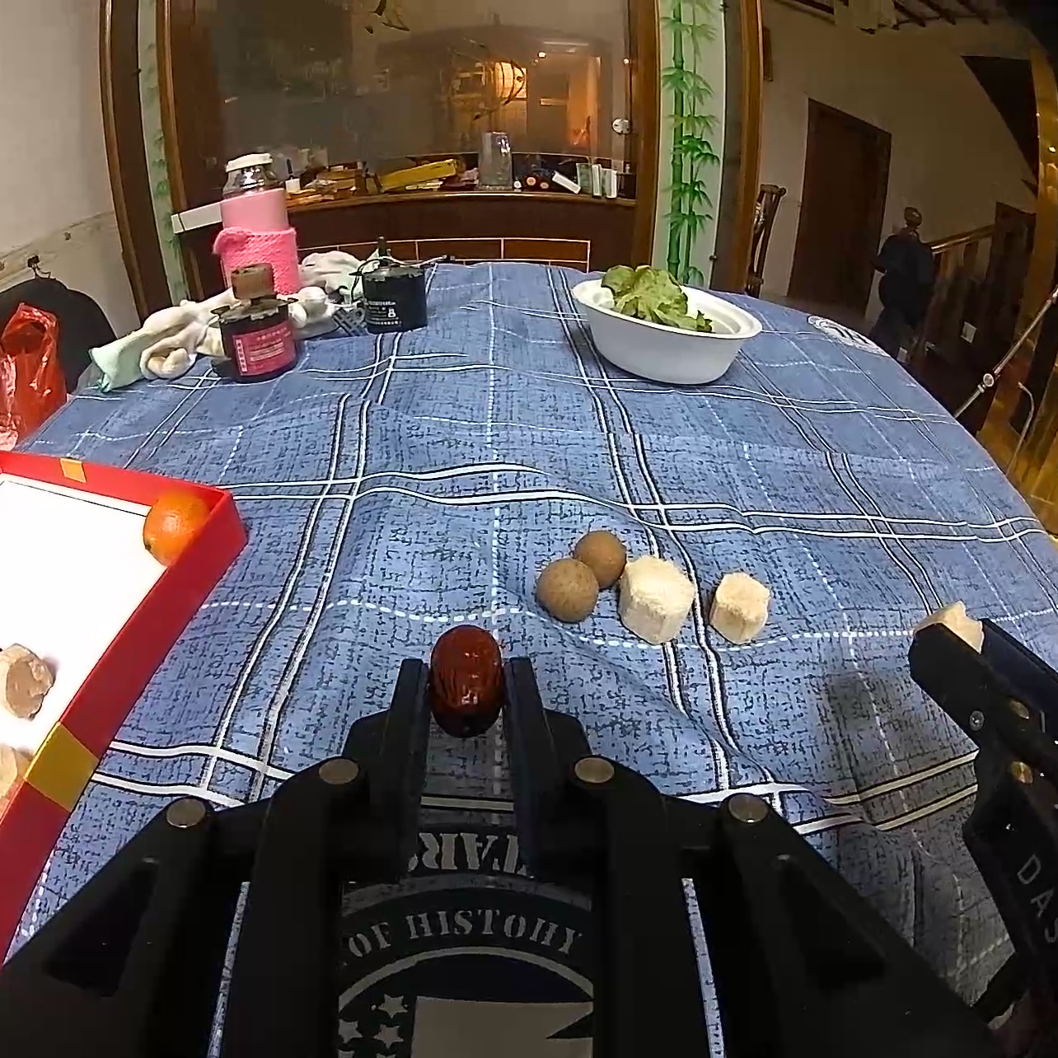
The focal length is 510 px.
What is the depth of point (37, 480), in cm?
25.2
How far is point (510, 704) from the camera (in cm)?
10.0
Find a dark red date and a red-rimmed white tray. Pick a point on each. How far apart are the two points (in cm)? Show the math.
Dark red date: pixel (468, 660), depth: about 11.7 cm
Red-rimmed white tray: pixel (28, 552), depth: about 20.9 cm
Gap in the image plane: about 24.7 cm
Depth gap = 20.9 - 11.7 = 9.2 cm
Distance = sqrt(gap in the image plane^2 + depth gap^2) = sqrt(24.7^2 + 9.2^2) = 26.4 cm
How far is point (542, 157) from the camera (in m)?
0.968
